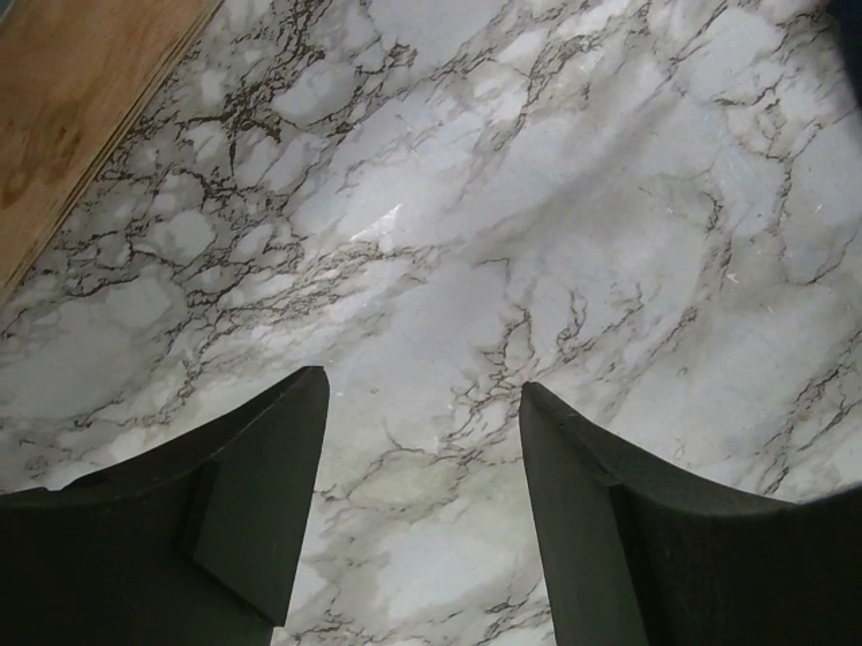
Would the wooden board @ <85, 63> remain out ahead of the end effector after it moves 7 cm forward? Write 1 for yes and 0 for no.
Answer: 1
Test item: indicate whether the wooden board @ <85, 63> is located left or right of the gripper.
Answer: Left
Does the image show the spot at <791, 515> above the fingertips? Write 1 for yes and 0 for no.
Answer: 0
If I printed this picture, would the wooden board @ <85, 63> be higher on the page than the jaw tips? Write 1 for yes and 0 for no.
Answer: 1
